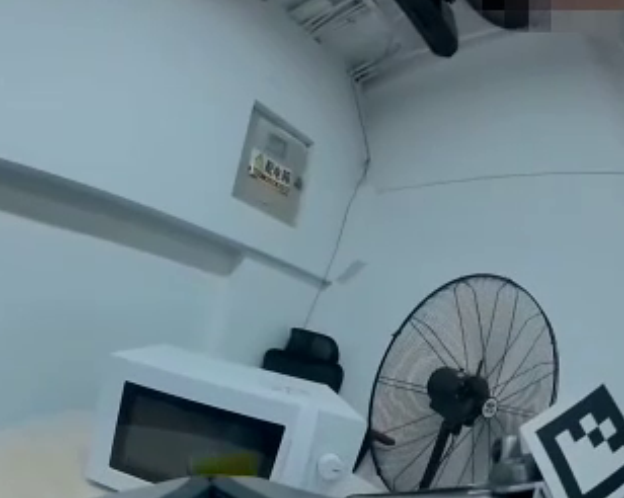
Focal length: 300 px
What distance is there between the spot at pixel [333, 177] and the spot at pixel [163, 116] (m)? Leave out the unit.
1.136

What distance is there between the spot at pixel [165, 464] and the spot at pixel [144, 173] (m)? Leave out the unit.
1.107

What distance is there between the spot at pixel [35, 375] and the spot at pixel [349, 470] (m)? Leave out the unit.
1.220

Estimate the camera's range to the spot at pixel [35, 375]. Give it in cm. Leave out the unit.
79.6

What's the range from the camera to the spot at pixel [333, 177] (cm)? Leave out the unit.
207.1

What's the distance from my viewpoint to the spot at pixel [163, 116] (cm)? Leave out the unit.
121.1

